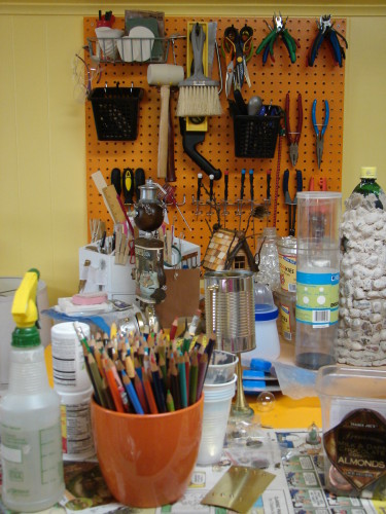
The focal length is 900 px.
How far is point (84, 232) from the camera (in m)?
2.389
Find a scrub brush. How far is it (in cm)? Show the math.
Position in the image: (198, 84)
Opposite edges: (197, 24), (199, 115)
Apparent size = √((199 − 197)² + (115 − 24)²) = 91 px
True size ≈ 22.3 cm
Depth = focal length × true size ÷ apparent size = 900 × 22.3 ÷ 91 = 220.5 cm
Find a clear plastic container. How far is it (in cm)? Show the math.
Position in the image: (318, 278)
Opposite edges: (314, 368), (320, 191)
Apparent size = √((320 − 314)² + (368 − 191)²) = 177 px
True size ≈ 33.8 cm
Depth = focal length × true size ÷ apparent size = 900 × 33.8 ÷ 177 = 171.9 cm
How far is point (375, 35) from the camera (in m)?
2.317
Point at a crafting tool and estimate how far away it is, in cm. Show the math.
Position in the image: (165, 83)
Opposite edges: (163, 178), (165, 64)
Apparent size = √((165 − 163)² + (178 − 64)²) = 114 px
True size ≈ 27.9 cm
Depth = focal length × true size ÷ apparent size = 900 × 27.9 ÷ 114 = 220.3 cm
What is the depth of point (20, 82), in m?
2.329
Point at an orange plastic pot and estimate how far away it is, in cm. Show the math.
Position in the image: (147, 452)
Opposite edges: (98, 460), (199, 446)
Apparent size = √((199 − 98)² + (460 − 446)²) = 102 px
True size ≈ 13.8 cm
Depth = focal length × true size ÷ apparent size = 900 × 13.8 ÷ 102 = 121.8 cm
